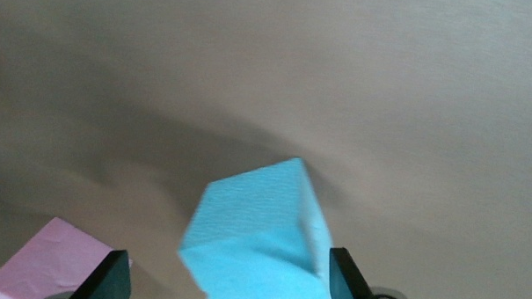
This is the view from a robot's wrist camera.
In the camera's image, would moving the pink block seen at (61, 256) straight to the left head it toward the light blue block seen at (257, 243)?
No
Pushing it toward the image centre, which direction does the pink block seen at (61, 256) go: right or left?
Right
